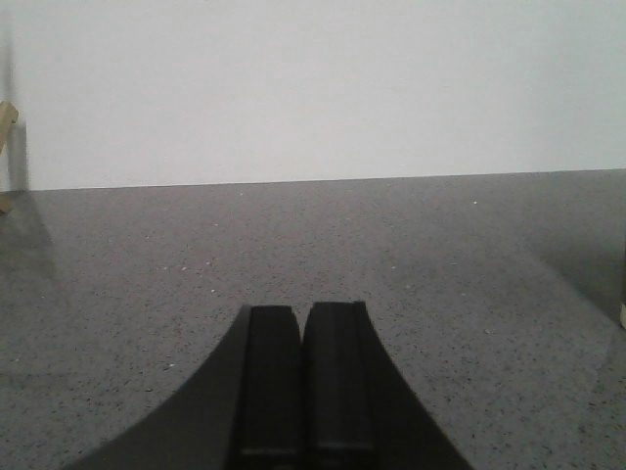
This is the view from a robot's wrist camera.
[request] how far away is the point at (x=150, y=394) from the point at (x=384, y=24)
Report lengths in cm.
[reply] I get 52.1 cm.
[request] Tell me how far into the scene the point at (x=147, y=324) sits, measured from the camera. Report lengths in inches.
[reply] Its depth is about 13.7 in.
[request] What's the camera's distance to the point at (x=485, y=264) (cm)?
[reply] It's 42.4 cm away.
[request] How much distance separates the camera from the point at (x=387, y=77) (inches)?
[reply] It's about 25.2 in away.
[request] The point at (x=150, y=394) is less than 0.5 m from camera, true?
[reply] yes
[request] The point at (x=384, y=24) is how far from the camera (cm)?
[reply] About 61.8 cm from the camera.
